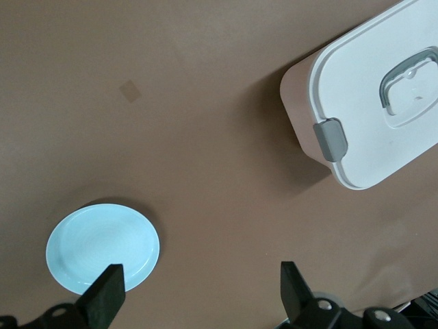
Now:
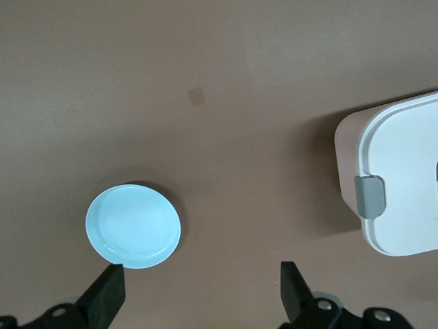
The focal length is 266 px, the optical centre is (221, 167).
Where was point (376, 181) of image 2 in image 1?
[334, 123]
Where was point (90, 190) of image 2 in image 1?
[42, 228]
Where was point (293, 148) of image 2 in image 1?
[244, 117]
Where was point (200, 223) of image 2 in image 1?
[175, 222]
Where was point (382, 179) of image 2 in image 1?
[337, 119]
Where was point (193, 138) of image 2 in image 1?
[140, 137]
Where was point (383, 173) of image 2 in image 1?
[337, 114]
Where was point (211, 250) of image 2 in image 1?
[195, 245]
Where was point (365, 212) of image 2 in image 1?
[331, 155]
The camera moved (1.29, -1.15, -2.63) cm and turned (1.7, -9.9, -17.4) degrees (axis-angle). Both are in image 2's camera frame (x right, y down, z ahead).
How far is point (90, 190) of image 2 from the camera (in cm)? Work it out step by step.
Match in image 1: (42, 228)
Lens distortion: small
Without the rotation = (42, 228) rotated by (-1.7, 9.9, 17.4) degrees = (91, 185)
Disparity in y = 185 - 190 = -5 px, too small to triangulate
Estimated depth: about 51.8 cm
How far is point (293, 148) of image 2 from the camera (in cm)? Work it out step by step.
Match in image 1: (244, 117)
Lens distortion: small
Without the rotation = (244, 117) rotated by (-1.7, 9.9, 17.4) degrees = (304, 140)
Disparity in x = 304 - 293 = 11 px
Pixels from centre = 304 - 221 = 83 px
Depth = (focal length * move right - pixels from centre * move ahead) / disparity = (266 * 1.29 - 83 * (-2.63)) / 11 = (343.14 - (-218.29)) / 11 = 561.43 / 11 = 51.0 cm
